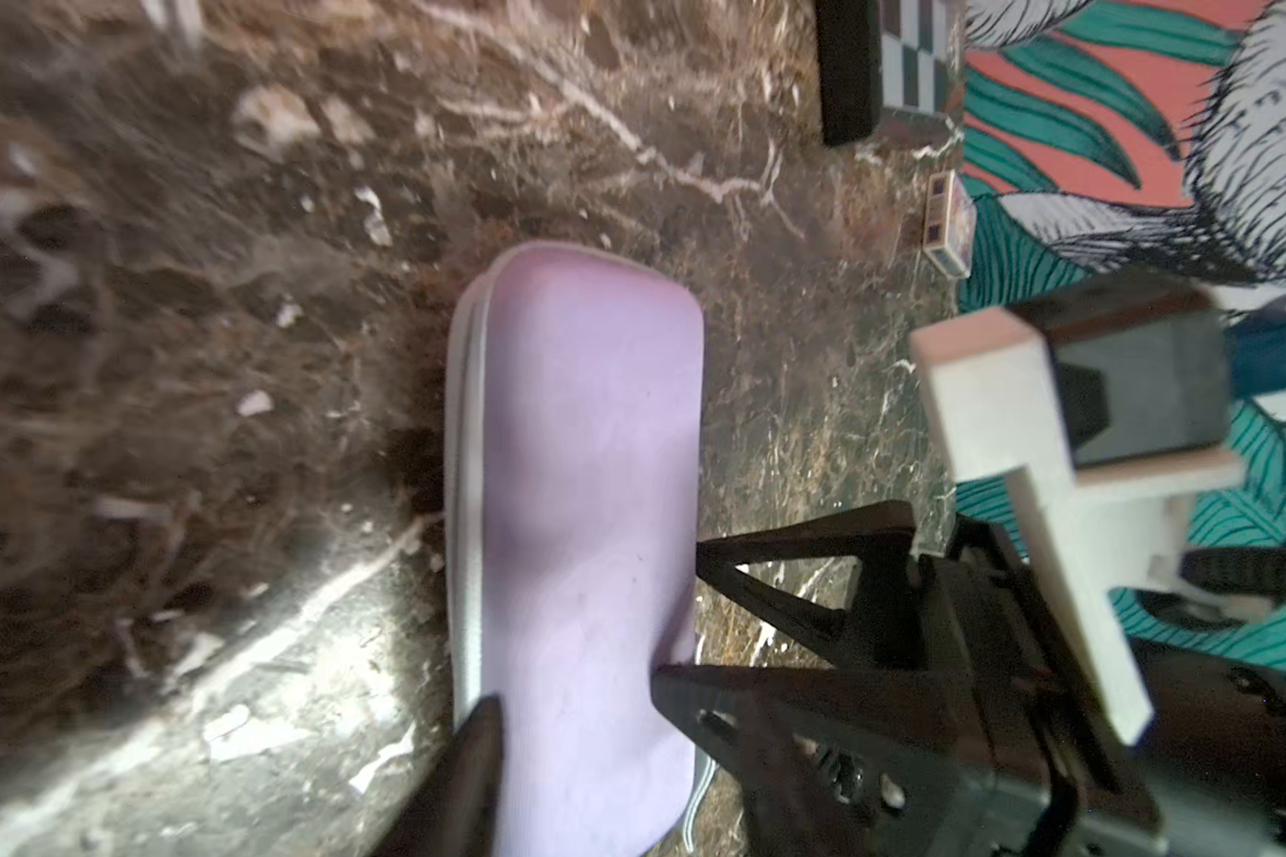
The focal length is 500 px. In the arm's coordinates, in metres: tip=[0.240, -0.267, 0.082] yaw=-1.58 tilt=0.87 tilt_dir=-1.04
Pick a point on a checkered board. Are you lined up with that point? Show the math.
Checkered board: at (915, 38)
Spot straight below the gripper: (512, 651)
Error right in the picture ≈ 0.297 m
Error up in the picture ≈ 0.263 m
Picture right, in the arm's axes = (cos(yaw), sin(yaw)) = (cos(-1.58), sin(-1.58)) = (-0.009, -1.000)
Picture up, in the arm's axes = (-sin(yaw), cos(yaw)) = (1.000, -0.009)
Move = error right × picture right + error up × picture up = 0.297 × (-0.009, -1.000) + 0.263 × (1.000, -0.009) = (0.260, -0.299) m
New position = tip + move = (0.240, -0.267) + (0.260, -0.299) = (0.500, -0.566) m
Distance to move = √(0.260² + (-0.299)²) = 0.396 m
Lined up (within 0.02 m)? 0.396 ≥ 0.02, so no
